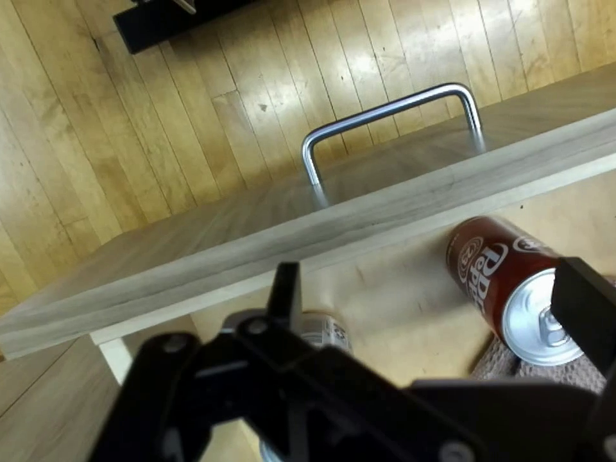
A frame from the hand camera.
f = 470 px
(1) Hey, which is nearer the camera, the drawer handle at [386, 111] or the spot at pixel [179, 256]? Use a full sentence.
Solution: Between the drawer handle at [386, 111] and the spot at pixel [179, 256], the one more in the foreground is the spot at pixel [179, 256].
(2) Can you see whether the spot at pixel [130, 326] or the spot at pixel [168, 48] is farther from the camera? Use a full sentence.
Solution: Of the spot at pixel [130, 326] and the spot at pixel [168, 48], the one farther from the camera is the spot at pixel [168, 48].
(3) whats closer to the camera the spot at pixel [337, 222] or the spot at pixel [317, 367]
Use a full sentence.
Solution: Looking at the spot at pixel [337, 222] and the spot at pixel [317, 367], what sits nearer the lens is the spot at pixel [317, 367].
